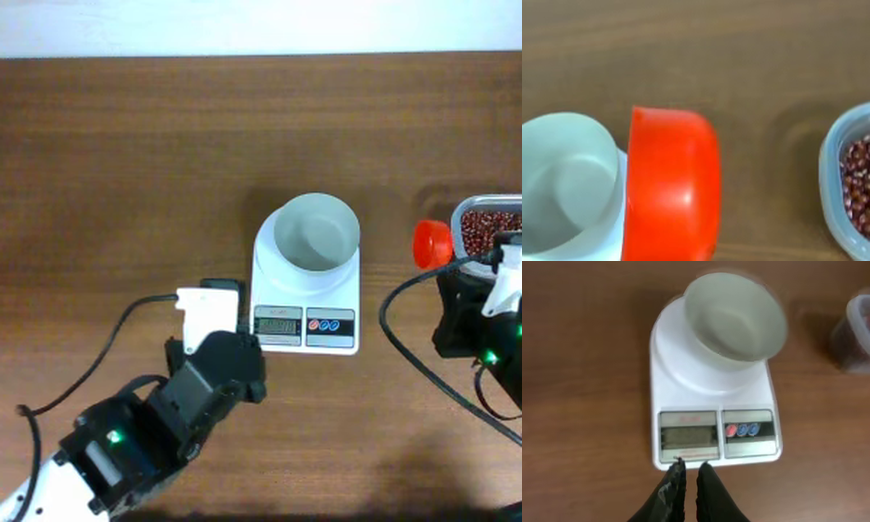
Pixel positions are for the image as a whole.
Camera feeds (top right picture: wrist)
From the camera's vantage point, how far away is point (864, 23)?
0.442 metres

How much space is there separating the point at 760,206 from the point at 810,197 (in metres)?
0.039

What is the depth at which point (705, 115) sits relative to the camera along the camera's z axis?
409 millimetres

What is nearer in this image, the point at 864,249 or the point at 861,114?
the point at 864,249

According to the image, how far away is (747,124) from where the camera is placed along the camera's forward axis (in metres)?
0.395

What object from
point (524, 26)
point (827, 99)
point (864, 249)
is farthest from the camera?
point (524, 26)

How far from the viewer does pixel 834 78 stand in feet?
1.340

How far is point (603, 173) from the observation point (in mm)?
334

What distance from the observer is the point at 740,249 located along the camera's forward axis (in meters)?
0.326

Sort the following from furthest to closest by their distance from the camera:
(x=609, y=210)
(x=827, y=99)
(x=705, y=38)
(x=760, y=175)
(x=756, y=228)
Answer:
(x=705, y=38) > (x=827, y=99) > (x=760, y=175) > (x=756, y=228) > (x=609, y=210)

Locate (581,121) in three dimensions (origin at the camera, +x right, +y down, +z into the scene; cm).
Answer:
(-9.0, -0.8, 31.8)

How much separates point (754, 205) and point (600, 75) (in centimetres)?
23.2

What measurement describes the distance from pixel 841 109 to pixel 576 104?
0.264m

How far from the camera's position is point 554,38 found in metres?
0.523

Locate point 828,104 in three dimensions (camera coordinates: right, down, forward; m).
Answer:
(0.115, -0.022, 0.393)

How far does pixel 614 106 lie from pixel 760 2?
0.199 meters

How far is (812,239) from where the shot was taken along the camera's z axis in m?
0.323

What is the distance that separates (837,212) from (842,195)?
0.015 meters

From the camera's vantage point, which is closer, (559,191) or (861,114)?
(861,114)

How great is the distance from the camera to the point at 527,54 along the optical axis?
1.694ft

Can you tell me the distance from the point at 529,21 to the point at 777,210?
1.386ft

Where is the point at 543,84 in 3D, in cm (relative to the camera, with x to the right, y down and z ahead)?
(-18.2, -5.6, 47.9)

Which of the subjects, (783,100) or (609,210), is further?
(783,100)
